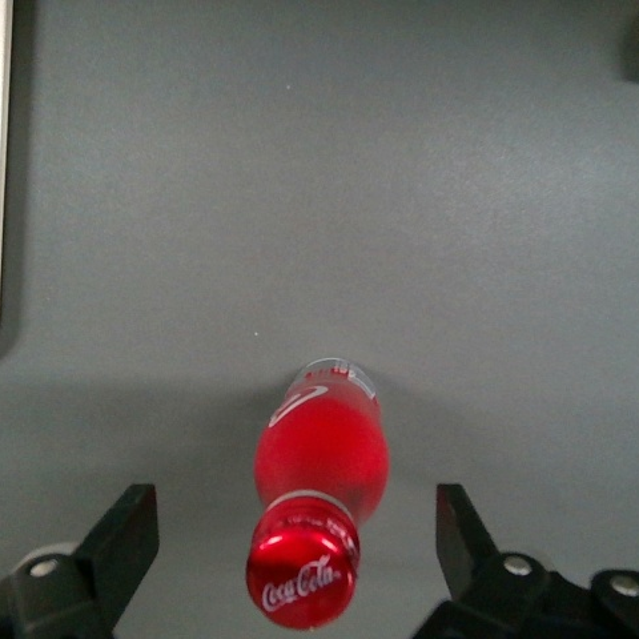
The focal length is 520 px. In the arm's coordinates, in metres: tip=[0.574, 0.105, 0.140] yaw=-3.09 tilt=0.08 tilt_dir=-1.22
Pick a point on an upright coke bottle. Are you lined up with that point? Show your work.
Upright coke bottle: pixel (320, 459)
Going straight down, the gripper lands at: (290, 496)
Offset right in the picture: about 0.008 m
Offset up in the picture: about 0.006 m
Picture right, in the arm's axes = (cos(yaw), sin(yaw)) = (cos(-3.09), sin(-3.09)) = (-0.999, -0.052)
Picture up, in the arm's axes = (-sin(yaw), cos(yaw)) = (0.052, -0.999)
Move = offset right * picture right + offset up * picture up = 0.008 * (-0.999, -0.052) + 0.006 * (0.052, -0.999) = (-0.008, -0.006) m
New position = tip + move = (0.574, 0.105) + (-0.008, -0.006) = (0.566, 0.099) m
Length of the move = sqrt((-0.008)^2 + (-0.006)^2) = 0.010 m
Lined up (within 0.02 m)? 0.010 < 0.02, so yes
